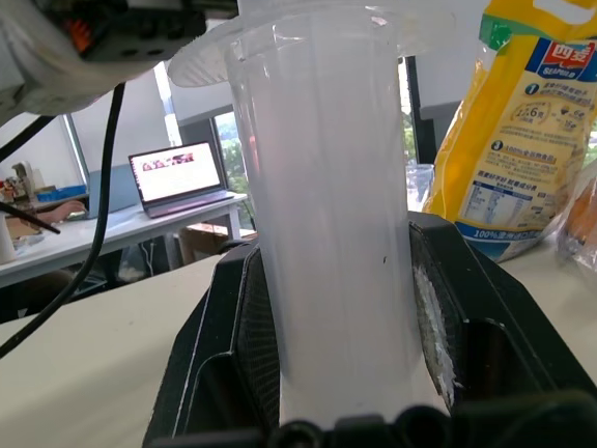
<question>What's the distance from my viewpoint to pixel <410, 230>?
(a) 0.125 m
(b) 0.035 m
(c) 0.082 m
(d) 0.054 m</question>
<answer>(c)</answer>
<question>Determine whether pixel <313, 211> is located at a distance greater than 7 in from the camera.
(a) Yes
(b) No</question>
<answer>(b)</answer>
